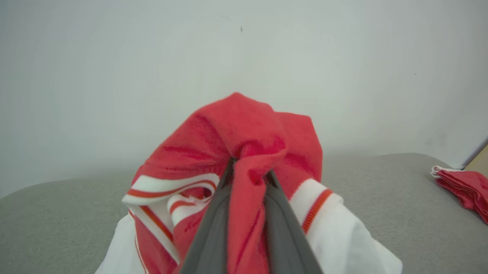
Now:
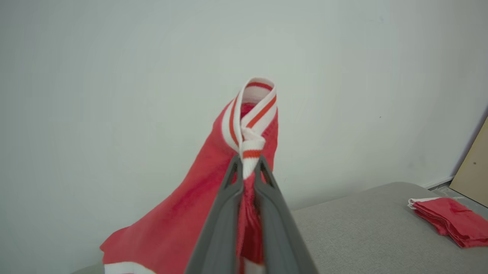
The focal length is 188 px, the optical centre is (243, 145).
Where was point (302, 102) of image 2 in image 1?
[330, 30]
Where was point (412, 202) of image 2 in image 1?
[437, 170]
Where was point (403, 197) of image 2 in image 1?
[423, 166]
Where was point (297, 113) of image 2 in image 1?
[321, 45]
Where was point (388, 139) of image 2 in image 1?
[416, 105]
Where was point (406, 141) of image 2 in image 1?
[433, 112]
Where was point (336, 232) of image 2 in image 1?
[345, 186]
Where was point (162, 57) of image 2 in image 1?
out of view
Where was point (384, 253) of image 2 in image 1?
[401, 216]
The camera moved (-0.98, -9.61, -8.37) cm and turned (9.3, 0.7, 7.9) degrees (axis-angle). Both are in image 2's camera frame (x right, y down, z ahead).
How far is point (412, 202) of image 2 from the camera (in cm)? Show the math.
In image 1: (437, 170)
Lens distortion: too large to triangulate
Depth: about 49.9 cm
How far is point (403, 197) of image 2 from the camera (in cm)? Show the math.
In image 1: (423, 166)
Lens distortion: too large to triangulate
Depth: about 57.0 cm
